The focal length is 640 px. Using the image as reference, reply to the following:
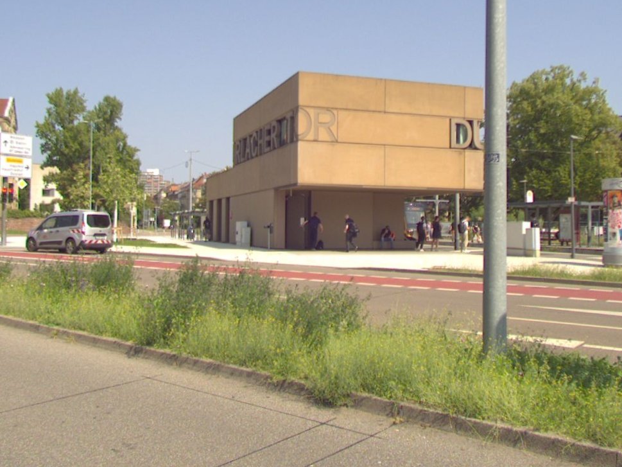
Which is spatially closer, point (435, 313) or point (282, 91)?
point (435, 313)

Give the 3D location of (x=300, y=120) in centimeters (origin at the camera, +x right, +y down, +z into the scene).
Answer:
(-45, -465, 2683)

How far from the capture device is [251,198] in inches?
1350

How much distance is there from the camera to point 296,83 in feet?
88.3

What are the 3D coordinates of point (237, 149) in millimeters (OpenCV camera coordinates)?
(-4363, -4876, 37922)

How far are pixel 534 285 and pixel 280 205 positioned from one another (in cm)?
1646

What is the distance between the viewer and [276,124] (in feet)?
98.4

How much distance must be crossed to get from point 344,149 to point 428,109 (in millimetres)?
4468

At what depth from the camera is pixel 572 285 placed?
15.7 meters

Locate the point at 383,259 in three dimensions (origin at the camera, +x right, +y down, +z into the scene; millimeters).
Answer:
(3013, 1012, 26881)

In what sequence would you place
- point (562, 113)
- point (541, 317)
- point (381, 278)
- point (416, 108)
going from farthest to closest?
point (562, 113), point (416, 108), point (381, 278), point (541, 317)

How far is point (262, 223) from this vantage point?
32204 millimetres

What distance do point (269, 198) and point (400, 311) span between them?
20202mm

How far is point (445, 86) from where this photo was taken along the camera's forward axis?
95.5 feet

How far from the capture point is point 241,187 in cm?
3668

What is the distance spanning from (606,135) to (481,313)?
77.8 meters

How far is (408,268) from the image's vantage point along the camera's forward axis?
2099 centimetres

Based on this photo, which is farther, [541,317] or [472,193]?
[472,193]

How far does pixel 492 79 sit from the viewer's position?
18.1ft

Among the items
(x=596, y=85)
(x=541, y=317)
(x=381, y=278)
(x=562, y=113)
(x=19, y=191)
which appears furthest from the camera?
(x=596, y=85)

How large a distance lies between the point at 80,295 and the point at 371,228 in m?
23.5

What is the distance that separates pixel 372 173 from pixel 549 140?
182ft
